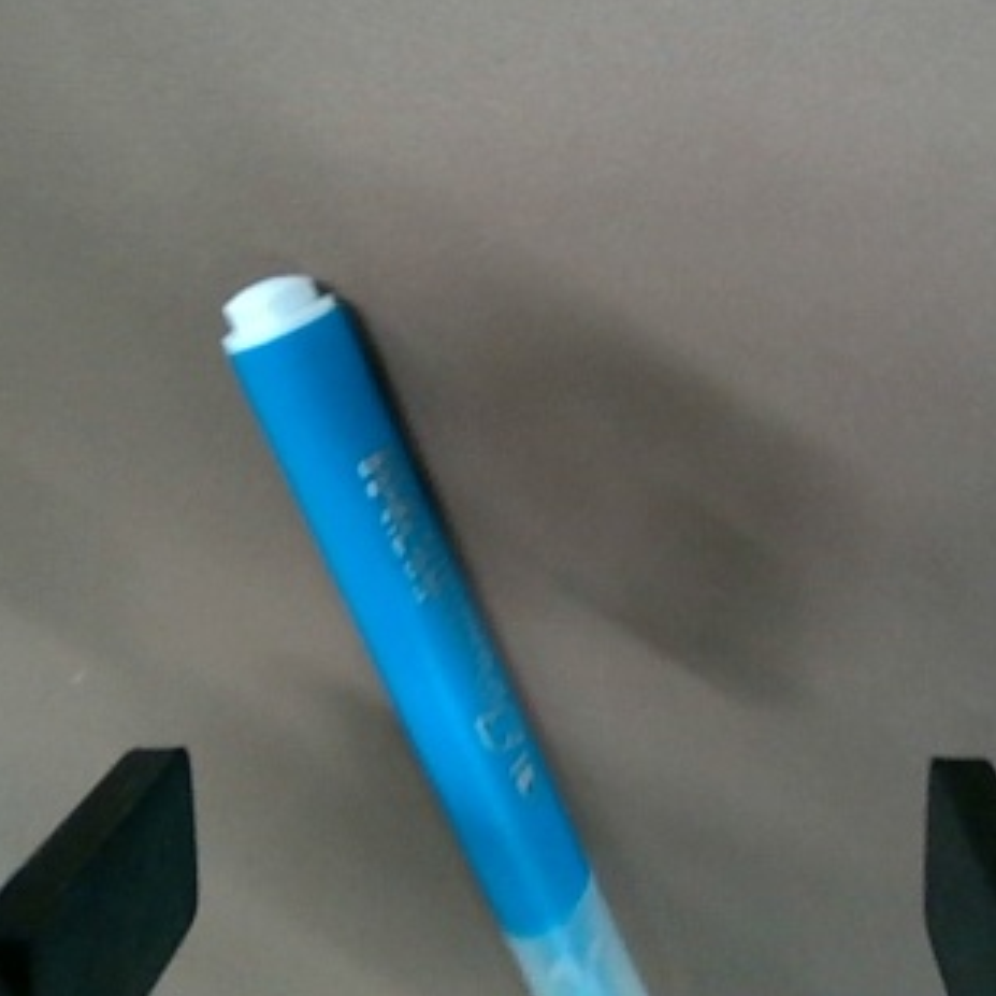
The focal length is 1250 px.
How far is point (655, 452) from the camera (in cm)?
16.1
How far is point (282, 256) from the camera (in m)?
0.157
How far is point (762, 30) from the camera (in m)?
0.146
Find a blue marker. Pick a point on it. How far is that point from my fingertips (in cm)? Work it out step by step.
Where the fingertips would meet: at (573, 788), depth ~ 16.4 cm
Blue marker: at (294, 343), depth ~ 14.8 cm
Ahead = object depth - fingertip depth = 14.8 - 16.4 = -1.6 cm
Right of the fingertips ~ -3.2 cm
Down from the fingertips ~ -5.9 cm
Total distance = sqrt(ahead**2 + right**2 + down**2) = sqrt((-1.6)**2 + (-3.2)**2 + (-5.9)**2) = 6.9 cm
